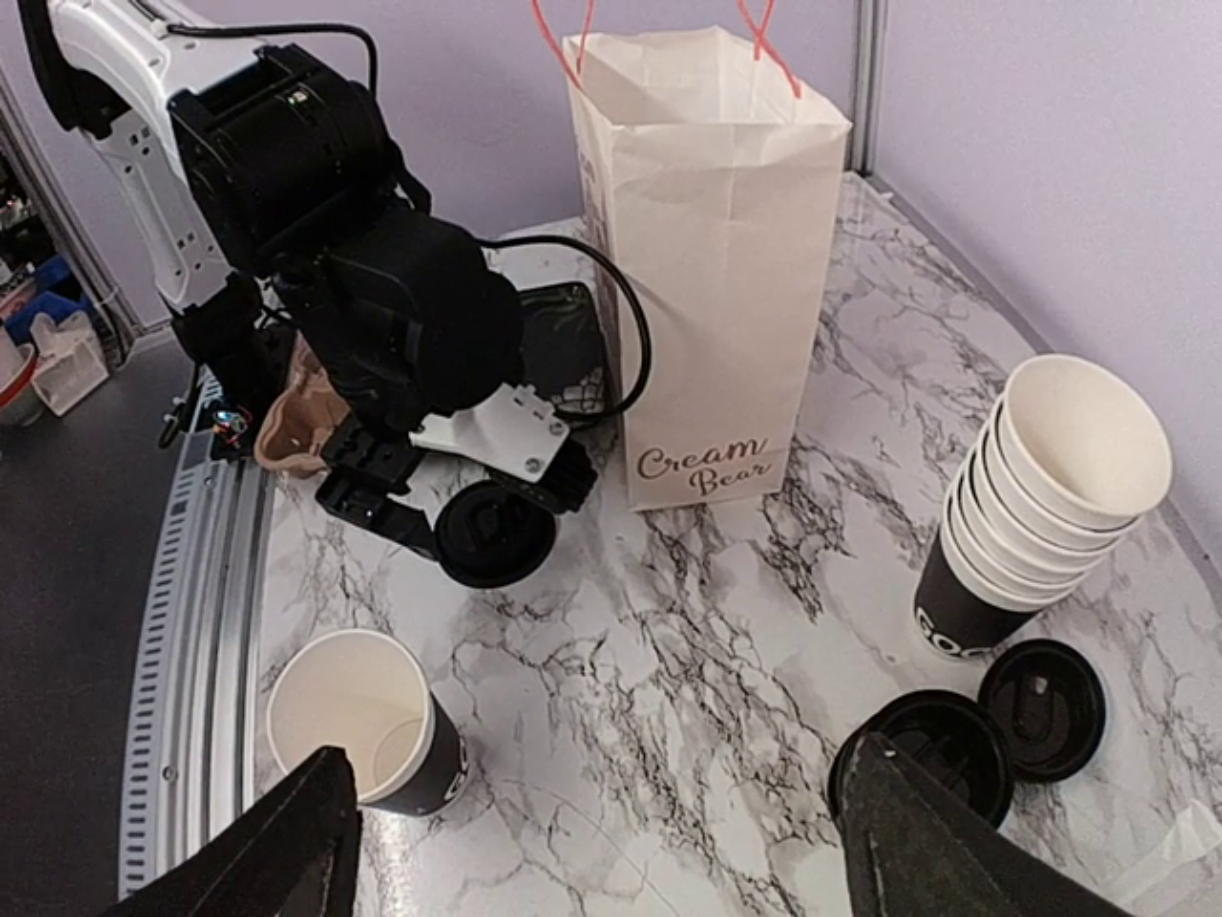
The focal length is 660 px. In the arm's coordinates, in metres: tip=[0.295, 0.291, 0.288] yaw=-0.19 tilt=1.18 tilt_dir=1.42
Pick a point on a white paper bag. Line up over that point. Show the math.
White paper bag: pixel (711, 167)
Where the gripper would land: (649, 890)
Gap right in the picture ≈ 0.050 m
Gap up in the picture ≈ 0.252 m
Picture right, in the arm's axes = (cos(yaw), sin(yaw)) = (cos(-0.19), sin(-0.19)) = (0.982, -0.189)
Picture up, in the arm's axes = (-sin(yaw), cos(yaw)) = (0.189, 0.982)
Move = gap right × picture right + gap up × picture up = 0.050 × (0.982, -0.189) + 0.252 × (0.189, 0.982) = (0.097, 0.238) m
Goal = tip + move = (0.295, 0.291) + (0.097, 0.238) = (0.392, 0.529) m
Length of the move = √(0.097² + 0.238²) = 0.257 m
Lined up already (within 0.02 m)? 0.257 ≥ 0.02, so no
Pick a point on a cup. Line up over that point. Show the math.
Cup: pixel (1083, 444)
Where the gripper would land: (649, 890)
Gap right in the picture ≈ 0.220 m
Gap up in the picture ≈ 0.145 m
Picture right, in the arm's axes = (cos(yaw), sin(yaw)) = (cos(-0.19), sin(-0.19)) = (0.982, -0.189)
Picture up, in the arm's axes = (-sin(yaw), cos(yaw)) = (0.189, 0.982)
Move = gap right × picture right + gap up × picture up = 0.220 × (0.982, -0.189) + 0.145 × (0.189, 0.982) = (0.243, 0.101) m
Goal = tip + move = (0.295, 0.291) + (0.243, 0.101) = (0.538, 0.392) m
Length of the move = √(0.243² + 0.101²) = 0.263 m
Lined up already (within 0.02 m)? 0.263 ≥ 0.02, so no
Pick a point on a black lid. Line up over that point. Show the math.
Black lid: pixel (493, 535)
Where the gripper would land: (649, 890)
Gap right in the picture ≈ -0.097 m
Gap up in the picture ≈ 0.234 m
Picture right, in the arm's axes = (cos(yaw), sin(yaw)) = (cos(-0.19), sin(-0.19)) = (0.982, -0.189)
Picture up, in the arm's axes = (-sin(yaw), cos(yaw)) = (0.189, 0.982)
Move = gap right × picture right + gap up × picture up = -0.097 × (0.982, -0.189) + 0.234 × (0.189, 0.982) = (-0.051, 0.248) m
Goal = tip + move = (0.295, 0.291) + (-0.051, 0.248) = (0.244, 0.539) m
Length of the move = √((-0.051)² + 0.248²) = 0.253 m
Lined up already (within 0.02 m)? 0.253 ≥ 0.02, so no
